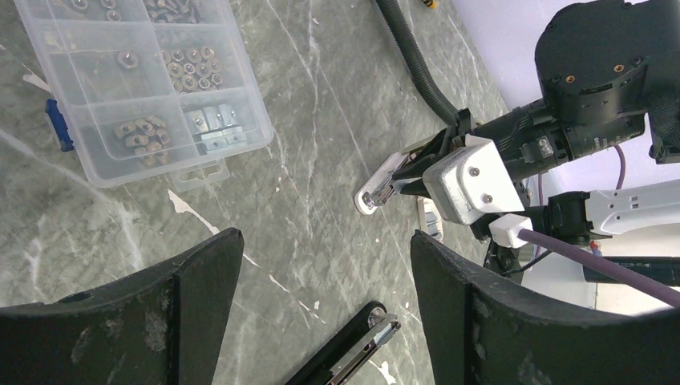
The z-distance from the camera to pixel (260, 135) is 28.7 cm.
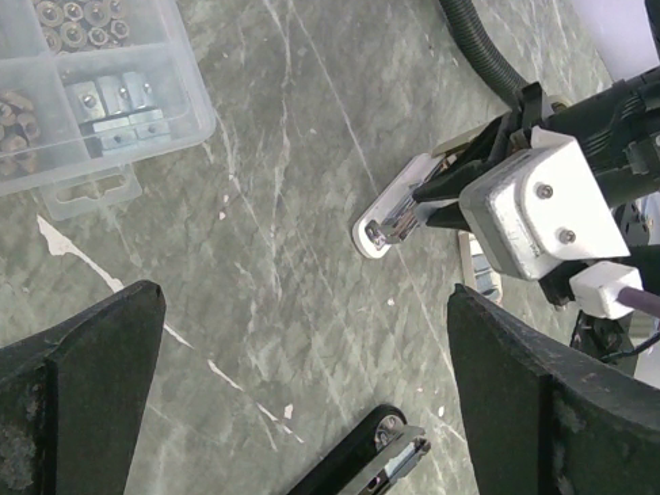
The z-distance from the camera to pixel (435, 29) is 49.1 cm.
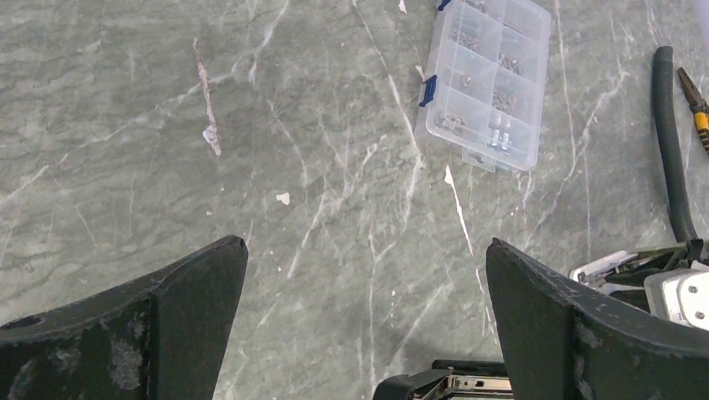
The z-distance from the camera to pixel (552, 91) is 54.0 cm.
